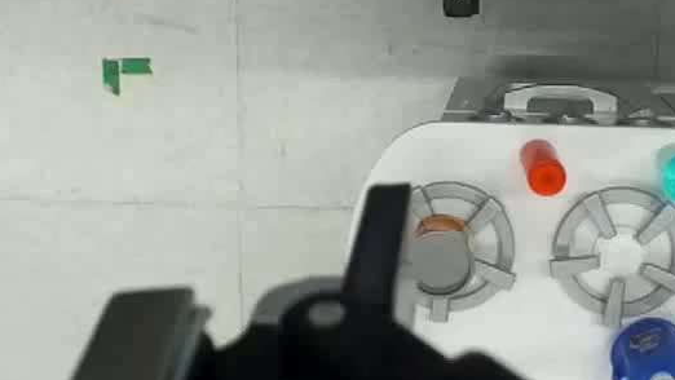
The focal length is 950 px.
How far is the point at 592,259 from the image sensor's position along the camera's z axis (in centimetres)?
90.8

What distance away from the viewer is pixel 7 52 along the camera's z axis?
1506 millimetres

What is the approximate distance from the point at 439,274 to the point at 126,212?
2.501 ft

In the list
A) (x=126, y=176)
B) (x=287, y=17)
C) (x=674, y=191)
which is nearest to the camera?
(x=674, y=191)

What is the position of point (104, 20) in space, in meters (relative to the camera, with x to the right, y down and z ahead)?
(-0.337, -0.253, 1.466)

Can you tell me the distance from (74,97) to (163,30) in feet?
0.565

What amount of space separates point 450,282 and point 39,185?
2.831 feet

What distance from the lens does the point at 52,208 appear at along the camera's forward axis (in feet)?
5.080

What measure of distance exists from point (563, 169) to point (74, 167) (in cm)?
86.9

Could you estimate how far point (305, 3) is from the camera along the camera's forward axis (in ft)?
4.589

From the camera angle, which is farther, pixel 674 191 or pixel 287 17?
pixel 287 17

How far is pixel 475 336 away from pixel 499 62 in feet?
1.704

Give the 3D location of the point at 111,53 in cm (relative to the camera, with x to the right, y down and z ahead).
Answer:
(-32.7, -20.5, 147.5)

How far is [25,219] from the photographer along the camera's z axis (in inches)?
61.46

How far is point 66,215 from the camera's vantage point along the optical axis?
1.547 meters

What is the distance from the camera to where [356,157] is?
143.3 centimetres

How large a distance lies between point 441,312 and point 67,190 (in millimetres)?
779

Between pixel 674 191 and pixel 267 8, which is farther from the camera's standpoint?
pixel 267 8

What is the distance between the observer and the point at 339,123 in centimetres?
142.8

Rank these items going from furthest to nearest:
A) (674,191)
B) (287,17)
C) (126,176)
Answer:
(126,176) → (287,17) → (674,191)

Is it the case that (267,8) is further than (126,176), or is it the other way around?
(126,176)

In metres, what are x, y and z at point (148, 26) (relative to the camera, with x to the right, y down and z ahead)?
(-0.273, -0.243, 1.455)

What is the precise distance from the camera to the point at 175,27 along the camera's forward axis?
1447 mm
